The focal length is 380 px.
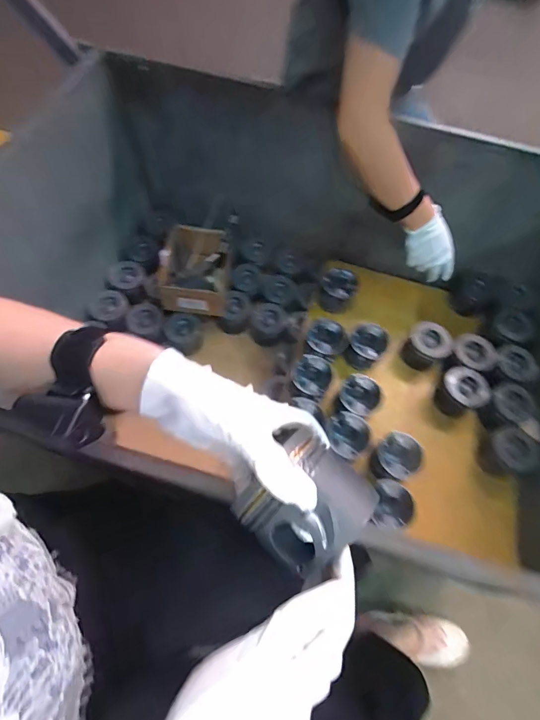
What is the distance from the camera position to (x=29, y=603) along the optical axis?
0.241 m

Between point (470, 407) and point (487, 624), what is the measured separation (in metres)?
0.571

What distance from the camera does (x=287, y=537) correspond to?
0.259m

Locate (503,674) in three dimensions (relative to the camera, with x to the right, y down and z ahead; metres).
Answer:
(0.556, 0.749, 0.895)

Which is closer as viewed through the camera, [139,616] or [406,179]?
[139,616]

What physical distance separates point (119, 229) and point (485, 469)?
1185 millimetres

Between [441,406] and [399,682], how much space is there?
519 millimetres

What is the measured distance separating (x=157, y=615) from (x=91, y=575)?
0.319 feet

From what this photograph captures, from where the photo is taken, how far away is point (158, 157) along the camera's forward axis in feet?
3.126

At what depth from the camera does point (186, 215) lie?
1122 millimetres

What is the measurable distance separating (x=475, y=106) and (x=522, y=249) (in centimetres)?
108.9

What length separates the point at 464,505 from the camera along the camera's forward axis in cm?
75.0

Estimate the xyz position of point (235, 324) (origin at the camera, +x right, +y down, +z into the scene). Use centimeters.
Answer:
(-9.1, -9.2, 98.7)

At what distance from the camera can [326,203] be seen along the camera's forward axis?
1002 millimetres

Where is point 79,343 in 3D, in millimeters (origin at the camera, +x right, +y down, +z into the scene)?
(-148, -13, 292)

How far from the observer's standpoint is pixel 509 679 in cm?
89.0

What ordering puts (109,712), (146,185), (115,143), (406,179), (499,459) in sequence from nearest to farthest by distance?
(109,712) → (406,179) → (499,459) → (115,143) → (146,185)

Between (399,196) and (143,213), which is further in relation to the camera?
(143,213)

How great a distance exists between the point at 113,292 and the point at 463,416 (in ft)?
2.899

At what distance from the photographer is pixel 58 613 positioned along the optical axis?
264 mm

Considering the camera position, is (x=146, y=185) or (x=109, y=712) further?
(x=146, y=185)

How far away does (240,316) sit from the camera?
97.1 centimetres

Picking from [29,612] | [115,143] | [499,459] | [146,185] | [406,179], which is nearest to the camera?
[29,612]
